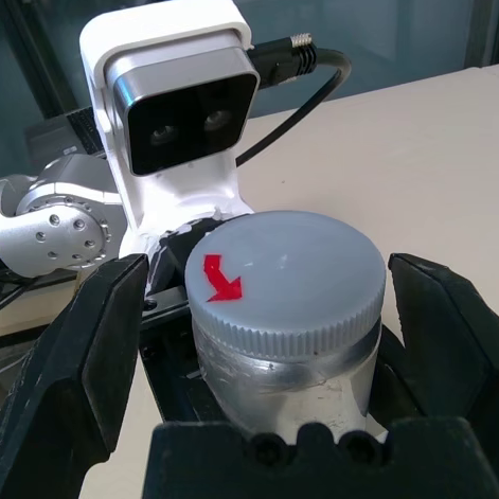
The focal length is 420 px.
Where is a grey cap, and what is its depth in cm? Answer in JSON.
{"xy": [285, 284], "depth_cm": 10.2}
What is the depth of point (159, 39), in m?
0.129
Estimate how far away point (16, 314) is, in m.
1.454
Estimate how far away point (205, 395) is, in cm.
12.4
